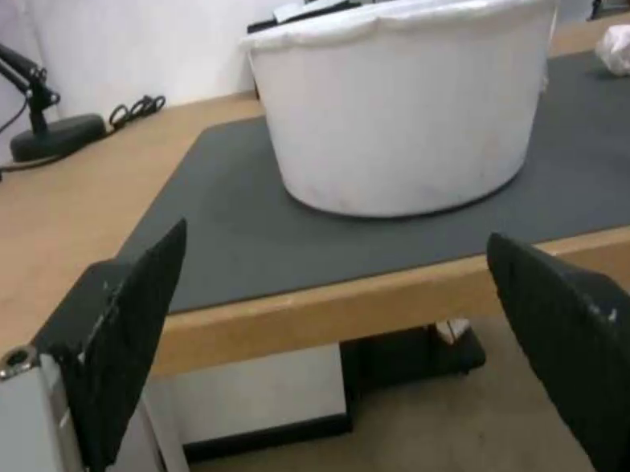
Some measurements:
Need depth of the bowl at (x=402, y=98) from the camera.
Around 0.218m.
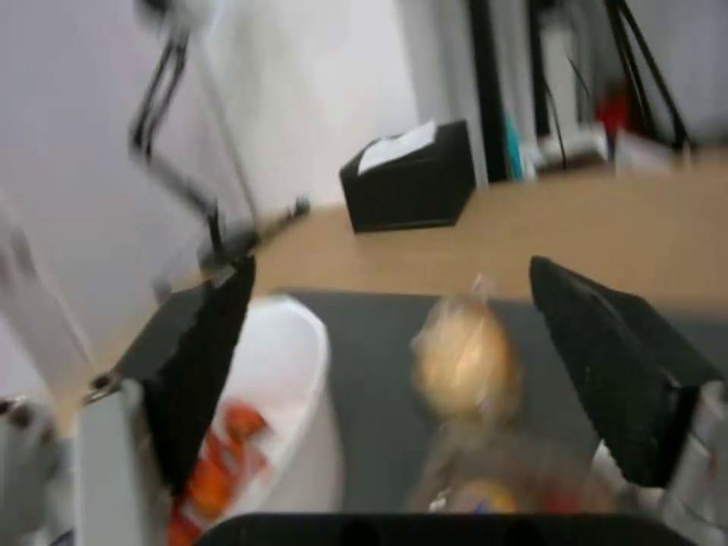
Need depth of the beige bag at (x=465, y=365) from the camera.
Around 0.298m.
